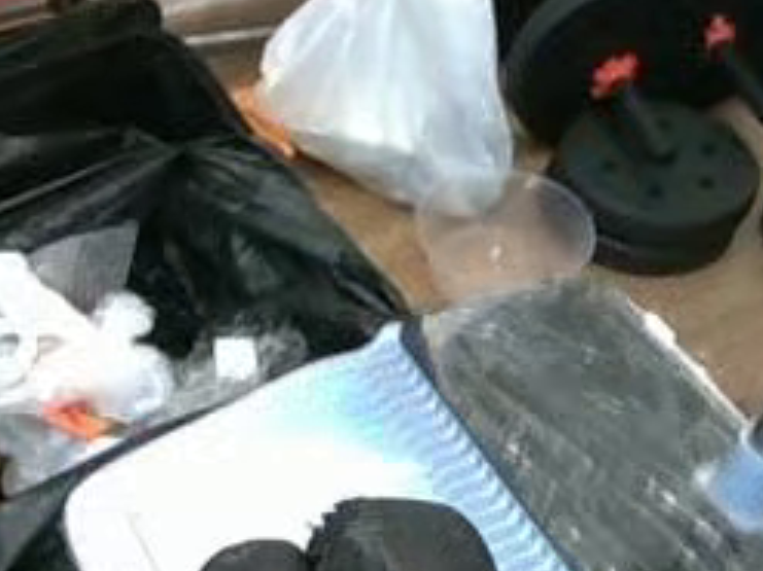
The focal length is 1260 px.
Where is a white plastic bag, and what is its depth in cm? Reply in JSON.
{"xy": [381, 69], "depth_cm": 124.6}
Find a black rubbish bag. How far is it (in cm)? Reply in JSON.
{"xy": [81, 125], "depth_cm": 98.6}
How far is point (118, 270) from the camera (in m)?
0.931
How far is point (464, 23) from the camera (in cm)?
120.2
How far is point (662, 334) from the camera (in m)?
0.510
